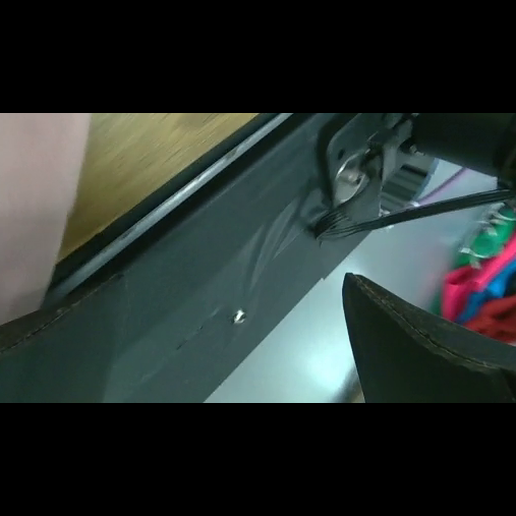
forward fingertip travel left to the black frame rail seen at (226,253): 1.5 in
